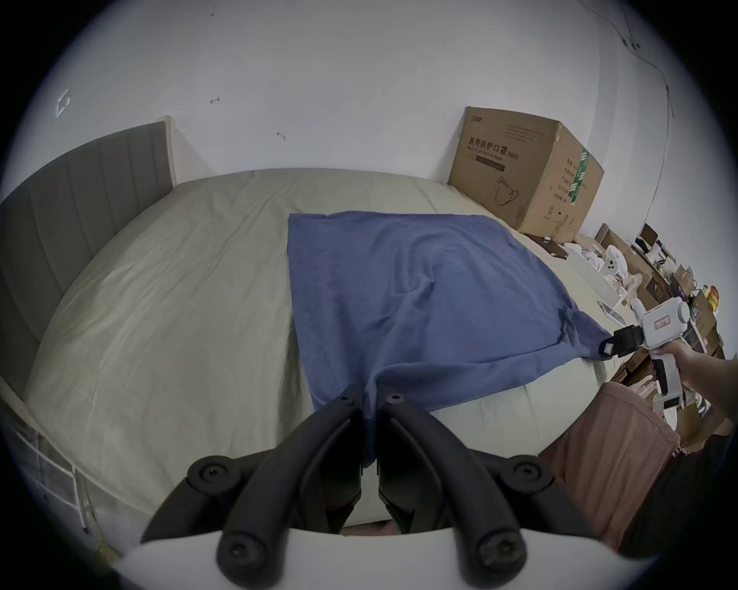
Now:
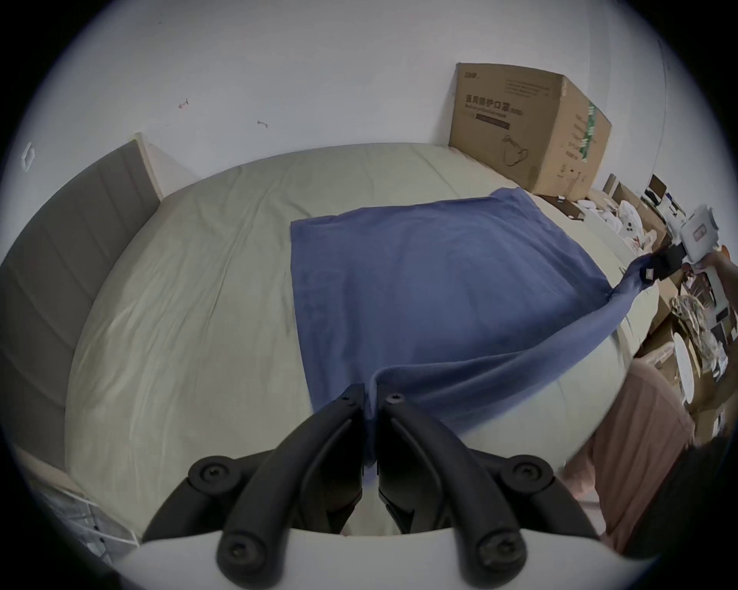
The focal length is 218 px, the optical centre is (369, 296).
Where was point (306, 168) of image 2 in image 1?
[313, 183]
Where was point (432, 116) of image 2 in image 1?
[436, 154]
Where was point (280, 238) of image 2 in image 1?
[279, 231]
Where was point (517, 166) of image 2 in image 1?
[507, 206]
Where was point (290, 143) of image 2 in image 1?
[302, 159]
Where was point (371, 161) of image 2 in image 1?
[372, 185]
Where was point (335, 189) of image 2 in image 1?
[335, 202]
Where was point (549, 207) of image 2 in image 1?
[532, 244]
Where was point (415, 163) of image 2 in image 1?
[412, 192]
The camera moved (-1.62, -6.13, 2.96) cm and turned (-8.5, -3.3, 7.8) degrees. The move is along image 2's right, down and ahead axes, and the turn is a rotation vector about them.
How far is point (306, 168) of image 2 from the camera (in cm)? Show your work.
In image 1: (313, 183)
Lens distortion: too large to triangulate
Depth ≈ 61.7 cm
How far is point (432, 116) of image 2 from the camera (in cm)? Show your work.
In image 1: (436, 154)
Lens distortion: too large to triangulate
Depth ≈ 82.7 cm
